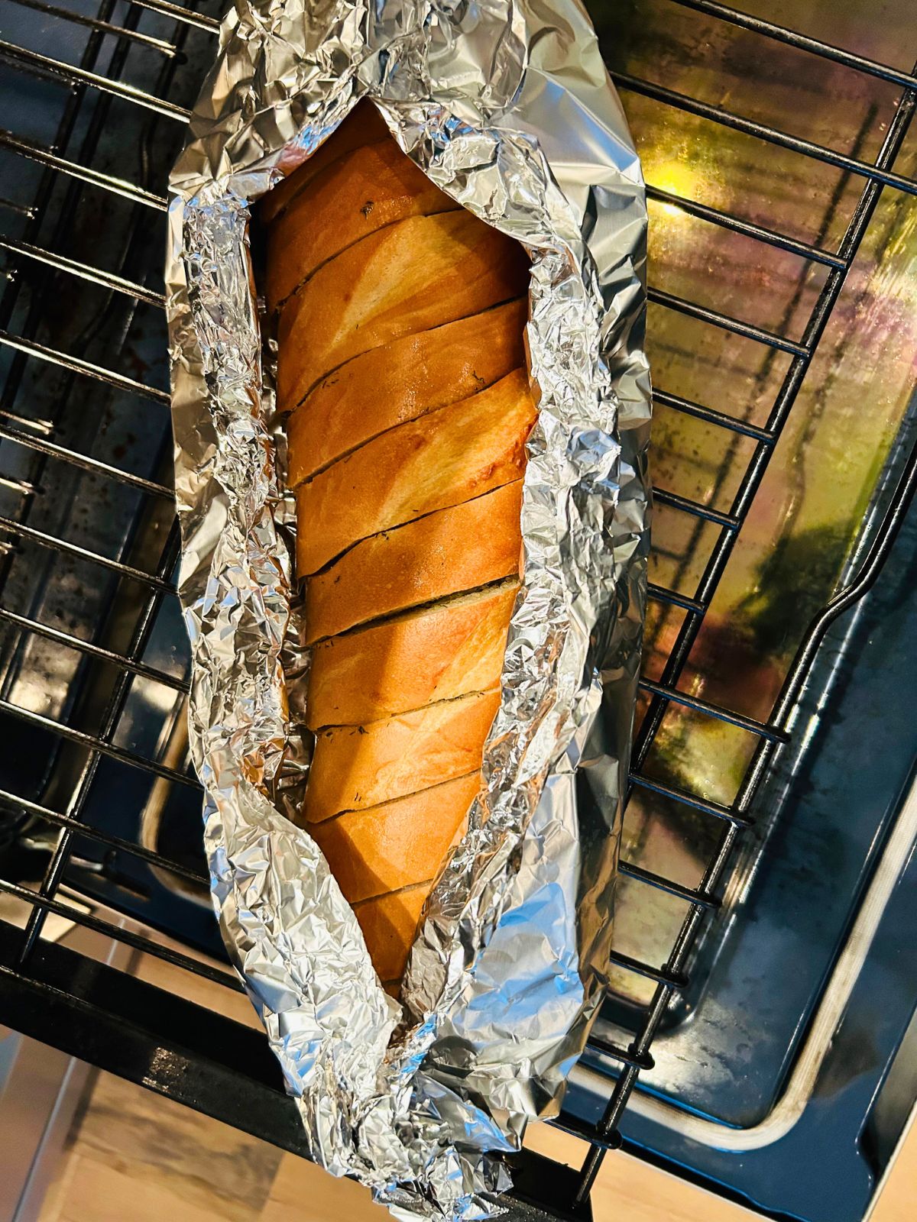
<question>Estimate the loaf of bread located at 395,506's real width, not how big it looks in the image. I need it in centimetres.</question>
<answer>approx. 6.2 cm</answer>
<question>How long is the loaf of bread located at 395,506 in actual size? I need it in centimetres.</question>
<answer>approx. 25.0 cm</answer>
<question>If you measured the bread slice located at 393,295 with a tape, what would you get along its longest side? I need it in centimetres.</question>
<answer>approx. 7.2 cm</answer>
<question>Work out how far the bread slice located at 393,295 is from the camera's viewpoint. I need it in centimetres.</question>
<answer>approx. 41.0 cm</answer>
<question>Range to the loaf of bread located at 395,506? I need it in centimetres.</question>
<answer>approx. 40.8 cm</answer>
